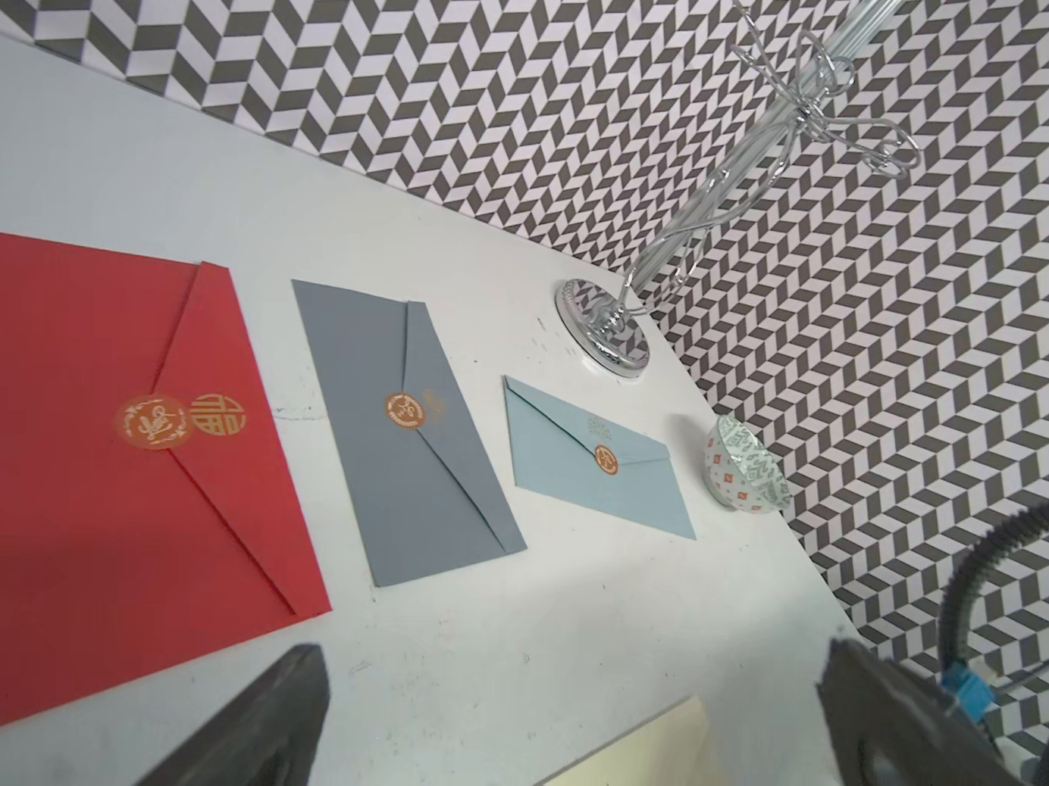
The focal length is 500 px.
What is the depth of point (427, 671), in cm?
26.6
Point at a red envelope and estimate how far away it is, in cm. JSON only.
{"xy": [148, 550], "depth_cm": 22.2}
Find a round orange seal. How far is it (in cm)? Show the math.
Position in the image: (154, 424)
Endpoints: (153, 394), (153, 449)
Apparent span = 449 - 394 = 55 px
Physical span ≈ 2.8 cm
Depth = focal length × physical span / apparent span = 500 × 2.8 / 55 = 25.5 cm
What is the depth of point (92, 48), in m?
0.374
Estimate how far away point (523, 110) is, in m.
0.579
